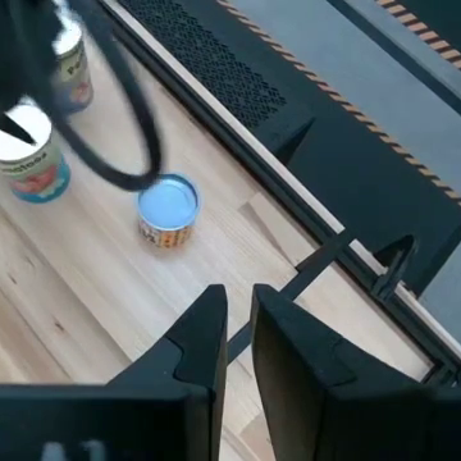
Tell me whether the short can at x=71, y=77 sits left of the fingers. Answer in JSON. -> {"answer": true}
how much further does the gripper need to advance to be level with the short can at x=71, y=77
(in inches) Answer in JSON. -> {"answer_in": 15}
